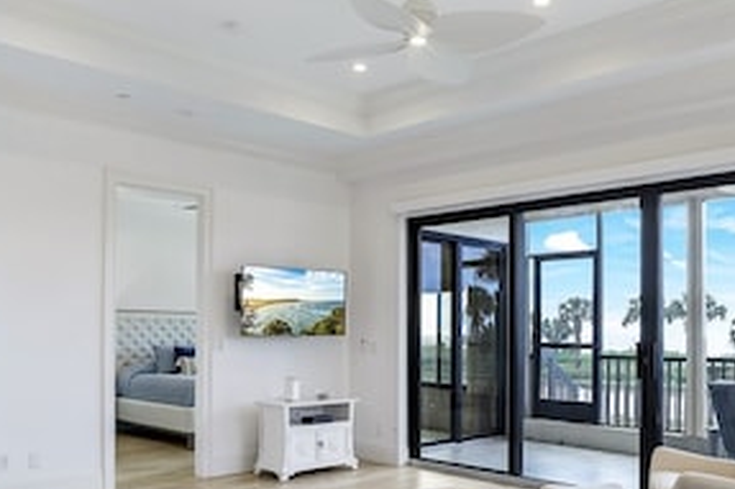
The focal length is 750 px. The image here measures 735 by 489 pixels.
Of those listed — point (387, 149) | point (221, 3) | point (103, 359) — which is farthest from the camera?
point (387, 149)

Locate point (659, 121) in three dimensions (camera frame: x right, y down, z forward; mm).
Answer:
(1992, -814, 5079)

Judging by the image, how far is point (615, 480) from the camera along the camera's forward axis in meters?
5.89

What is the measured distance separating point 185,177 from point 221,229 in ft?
1.66

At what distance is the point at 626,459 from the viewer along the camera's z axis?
21.8 feet

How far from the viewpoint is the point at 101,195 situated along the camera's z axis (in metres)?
5.85

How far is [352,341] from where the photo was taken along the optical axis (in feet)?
23.9

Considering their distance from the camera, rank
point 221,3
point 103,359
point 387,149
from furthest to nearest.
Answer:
1. point 387,149
2. point 103,359
3. point 221,3

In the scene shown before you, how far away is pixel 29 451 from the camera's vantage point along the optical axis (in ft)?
17.4

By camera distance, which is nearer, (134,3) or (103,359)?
(134,3)

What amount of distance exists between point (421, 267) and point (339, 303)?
2.79ft

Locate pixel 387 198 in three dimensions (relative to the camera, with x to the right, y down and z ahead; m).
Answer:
(0.21, -0.40, 7.04)

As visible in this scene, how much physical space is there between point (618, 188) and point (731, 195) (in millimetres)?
773

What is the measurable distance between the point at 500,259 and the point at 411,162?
1.18 metres

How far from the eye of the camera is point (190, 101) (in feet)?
18.1

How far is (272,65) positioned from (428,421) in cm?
342

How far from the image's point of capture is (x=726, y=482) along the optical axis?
10.3 feet

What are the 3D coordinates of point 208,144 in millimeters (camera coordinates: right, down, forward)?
(-1294, -792, 6467)

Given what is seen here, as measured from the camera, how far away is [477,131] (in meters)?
6.10

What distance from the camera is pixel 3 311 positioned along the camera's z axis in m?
5.30

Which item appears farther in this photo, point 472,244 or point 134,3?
point 472,244

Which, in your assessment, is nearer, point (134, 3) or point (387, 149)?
point (134, 3)

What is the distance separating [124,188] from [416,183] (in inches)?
96.1
